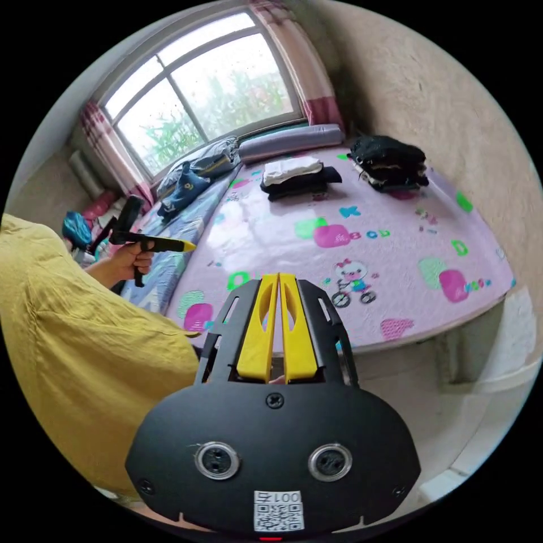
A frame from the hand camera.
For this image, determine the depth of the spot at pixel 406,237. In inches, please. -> 16.5 inches
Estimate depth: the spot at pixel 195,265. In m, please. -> 0.661 metres
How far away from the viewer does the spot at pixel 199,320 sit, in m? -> 0.490 metres
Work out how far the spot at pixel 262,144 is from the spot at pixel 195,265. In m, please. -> 1.172 metres
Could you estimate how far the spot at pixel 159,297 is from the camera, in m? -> 0.557 metres
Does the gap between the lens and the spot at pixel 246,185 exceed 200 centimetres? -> no
